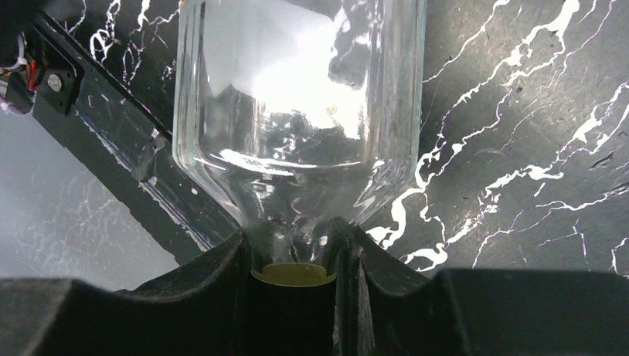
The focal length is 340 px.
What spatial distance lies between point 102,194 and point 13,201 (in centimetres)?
21.4

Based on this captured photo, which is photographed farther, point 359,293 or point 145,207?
point 145,207

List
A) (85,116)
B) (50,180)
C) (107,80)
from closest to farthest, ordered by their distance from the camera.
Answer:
1. (107,80)
2. (85,116)
3. (50,180)

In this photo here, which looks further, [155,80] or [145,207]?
[145,207]

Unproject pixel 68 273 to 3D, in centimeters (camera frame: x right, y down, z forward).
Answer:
(-37.7, 14.7, 51.1)

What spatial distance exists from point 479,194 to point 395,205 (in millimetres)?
65

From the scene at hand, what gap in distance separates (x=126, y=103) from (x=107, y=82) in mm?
33

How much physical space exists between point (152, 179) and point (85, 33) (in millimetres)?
171

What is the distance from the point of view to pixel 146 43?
337mm

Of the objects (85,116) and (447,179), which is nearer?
(447,179)

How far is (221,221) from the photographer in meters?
0.36

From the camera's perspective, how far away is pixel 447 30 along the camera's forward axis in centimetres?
23.3

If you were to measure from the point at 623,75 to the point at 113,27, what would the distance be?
1.418 feet

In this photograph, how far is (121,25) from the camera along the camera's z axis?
34.3cm

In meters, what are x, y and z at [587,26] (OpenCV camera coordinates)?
(0.168, -0.093, 0.203)

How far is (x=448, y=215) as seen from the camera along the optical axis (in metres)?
0.26

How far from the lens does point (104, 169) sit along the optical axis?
41.0cm

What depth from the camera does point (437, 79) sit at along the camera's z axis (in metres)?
0.24

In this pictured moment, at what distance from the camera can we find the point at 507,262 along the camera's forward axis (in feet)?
0.84

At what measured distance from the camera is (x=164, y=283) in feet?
0.24

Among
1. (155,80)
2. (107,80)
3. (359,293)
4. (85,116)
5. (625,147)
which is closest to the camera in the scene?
(359,293)

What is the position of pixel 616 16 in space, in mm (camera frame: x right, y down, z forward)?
(180, -96, 197)

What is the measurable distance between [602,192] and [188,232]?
377 mm
